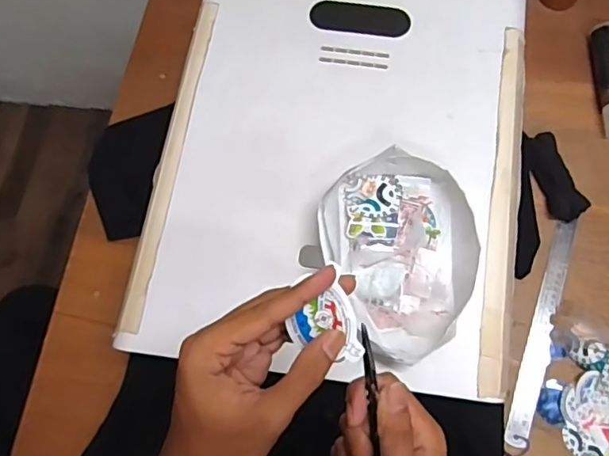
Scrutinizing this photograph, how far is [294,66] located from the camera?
0.628 m

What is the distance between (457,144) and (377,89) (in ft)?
0.371

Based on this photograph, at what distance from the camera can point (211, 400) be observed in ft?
1.026

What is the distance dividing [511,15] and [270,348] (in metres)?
0.510

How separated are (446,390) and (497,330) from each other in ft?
0.264

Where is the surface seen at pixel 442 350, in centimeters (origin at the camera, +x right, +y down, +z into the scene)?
(13.9, 12.2, 52.2)

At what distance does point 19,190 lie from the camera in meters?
1.728

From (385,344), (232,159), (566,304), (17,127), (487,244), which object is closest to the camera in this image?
(385,344)

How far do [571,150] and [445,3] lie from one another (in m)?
0.290

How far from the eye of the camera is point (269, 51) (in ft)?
2.094

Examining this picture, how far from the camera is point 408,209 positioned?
55.7 centimetres

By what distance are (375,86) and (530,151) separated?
26.9 cm

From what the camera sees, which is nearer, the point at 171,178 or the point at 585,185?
the point at 171,178

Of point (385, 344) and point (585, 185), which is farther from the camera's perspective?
point (585, 185)

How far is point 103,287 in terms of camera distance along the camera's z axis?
748 mm

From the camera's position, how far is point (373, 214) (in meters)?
0.547

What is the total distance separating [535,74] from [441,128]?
0.330m

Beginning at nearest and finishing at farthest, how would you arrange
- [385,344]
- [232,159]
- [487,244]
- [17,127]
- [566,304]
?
1. [385,344]
2. [487,244]
3. [232,159]
4. [566,304]
5. [17,127]

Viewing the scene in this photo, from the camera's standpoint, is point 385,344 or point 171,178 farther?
point 171,178

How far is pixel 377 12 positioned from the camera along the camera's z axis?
0.639m

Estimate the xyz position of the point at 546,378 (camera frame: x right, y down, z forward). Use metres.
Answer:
(0.312, 0.193, 0.659)

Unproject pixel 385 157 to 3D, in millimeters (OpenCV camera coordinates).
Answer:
(84, -73, 534)

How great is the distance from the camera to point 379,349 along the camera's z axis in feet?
1.589
